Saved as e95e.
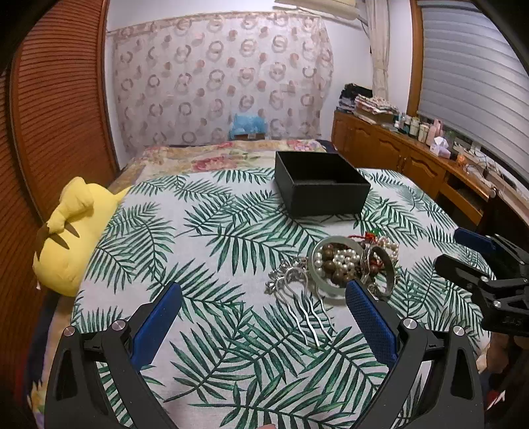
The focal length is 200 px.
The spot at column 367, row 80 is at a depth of 166.4 centimeters.
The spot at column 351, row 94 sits 167.8 centimeters from the camera.
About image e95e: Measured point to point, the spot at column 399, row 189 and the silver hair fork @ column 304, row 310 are 38.2 centimeters apart.
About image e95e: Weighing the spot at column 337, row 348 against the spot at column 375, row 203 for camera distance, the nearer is the spot at column 337, row 348.
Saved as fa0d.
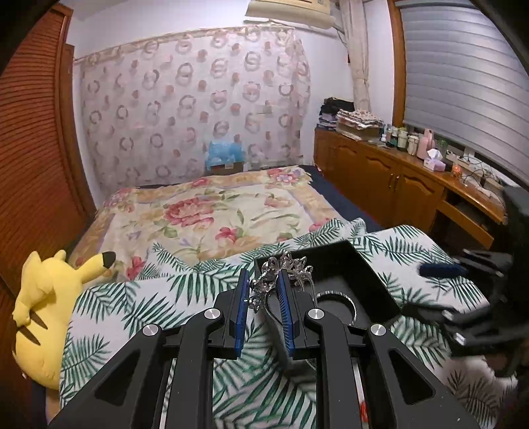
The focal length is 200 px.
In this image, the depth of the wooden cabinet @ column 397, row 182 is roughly 116.6 centimeters.
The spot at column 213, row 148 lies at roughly 183.1 centimeters from the camera.
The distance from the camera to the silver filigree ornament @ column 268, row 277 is 13.8 centimeters.
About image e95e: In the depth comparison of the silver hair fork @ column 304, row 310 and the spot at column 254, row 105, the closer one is the silver hair fork @ column 304, row 310.
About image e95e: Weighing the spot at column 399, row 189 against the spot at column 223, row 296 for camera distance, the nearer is the spot at column 223, row 296.
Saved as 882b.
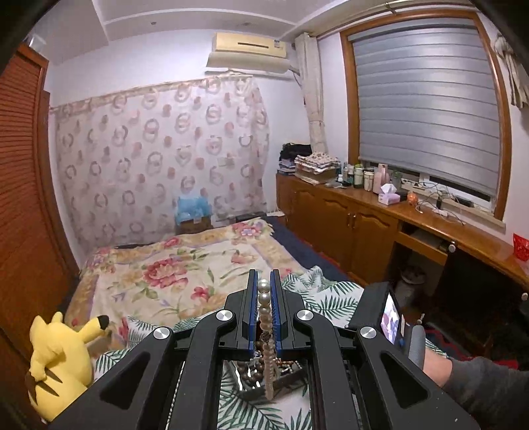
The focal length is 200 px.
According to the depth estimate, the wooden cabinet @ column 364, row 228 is 135.6 centimeters from the camera.
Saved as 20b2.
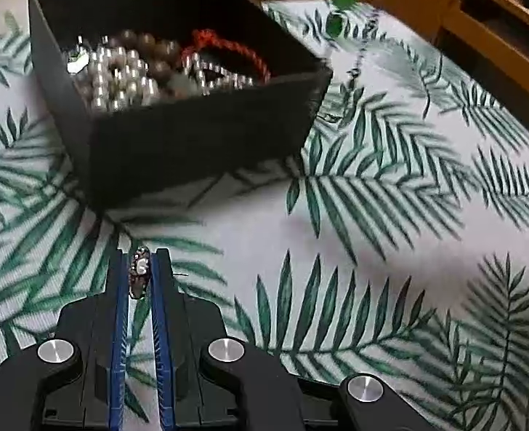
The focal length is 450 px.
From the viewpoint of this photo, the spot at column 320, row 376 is 17.7 centimeters away.
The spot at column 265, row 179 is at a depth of 23.9 centimeters.
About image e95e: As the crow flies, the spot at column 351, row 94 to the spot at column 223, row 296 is 228.1 centimeters.
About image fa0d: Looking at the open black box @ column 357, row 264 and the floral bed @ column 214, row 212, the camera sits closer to the open black box.
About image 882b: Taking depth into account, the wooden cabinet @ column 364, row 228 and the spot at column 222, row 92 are 182.4 centimeters apart.
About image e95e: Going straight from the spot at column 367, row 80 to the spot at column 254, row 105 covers 137.1 centimeters.
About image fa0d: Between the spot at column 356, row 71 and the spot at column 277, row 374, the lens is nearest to the spot at column 277, row 374.
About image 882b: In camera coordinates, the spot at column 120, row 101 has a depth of 129.8 centimeters.
